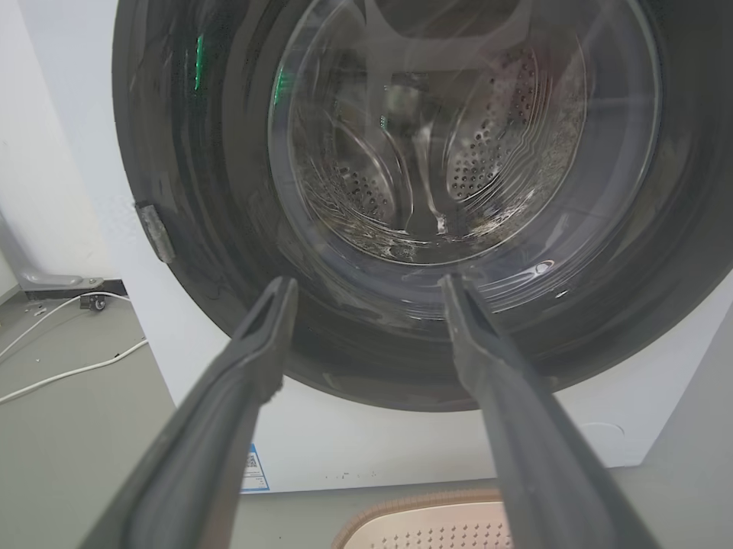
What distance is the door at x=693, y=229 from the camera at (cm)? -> 29.0
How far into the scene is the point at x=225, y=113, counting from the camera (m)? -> 0.265
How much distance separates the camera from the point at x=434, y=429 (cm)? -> 46.2
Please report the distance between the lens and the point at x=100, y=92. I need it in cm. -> 26.0
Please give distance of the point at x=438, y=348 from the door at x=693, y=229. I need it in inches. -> 9.4
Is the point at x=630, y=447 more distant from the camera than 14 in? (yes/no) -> Yes
